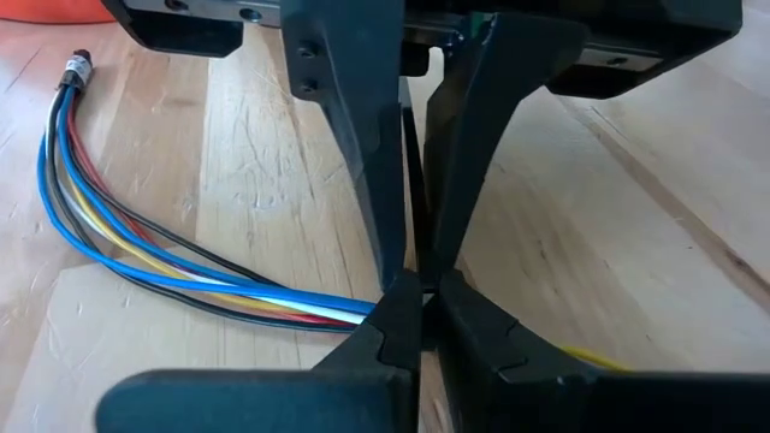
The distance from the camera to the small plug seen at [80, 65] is 20.8 cm.
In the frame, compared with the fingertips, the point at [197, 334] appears lower.
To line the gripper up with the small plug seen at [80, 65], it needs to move 17.7 cm left.
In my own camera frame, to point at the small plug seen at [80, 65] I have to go up.
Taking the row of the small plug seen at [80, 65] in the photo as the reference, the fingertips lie below it.
